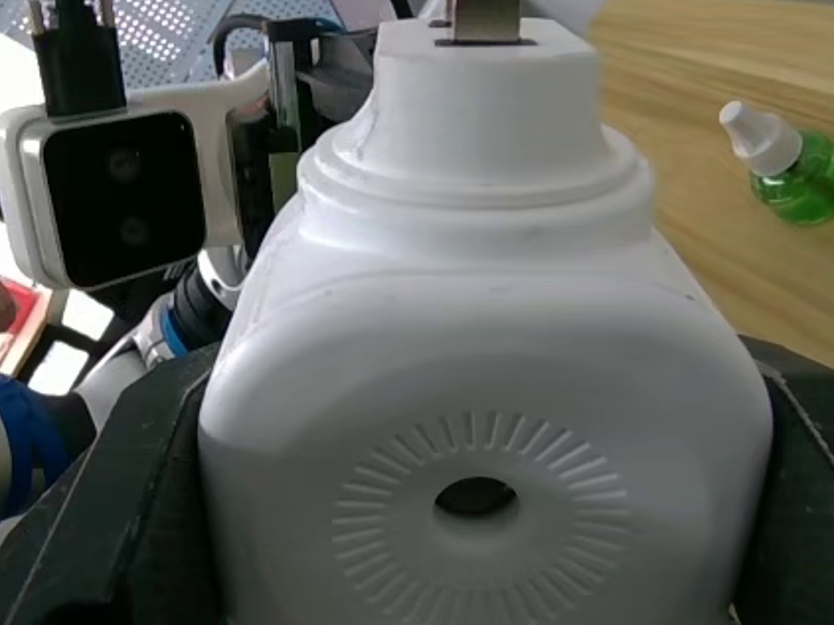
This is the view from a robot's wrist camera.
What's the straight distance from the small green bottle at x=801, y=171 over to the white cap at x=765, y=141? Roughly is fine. 3 centimeters.
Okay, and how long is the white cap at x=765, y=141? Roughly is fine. 5 centimeters.
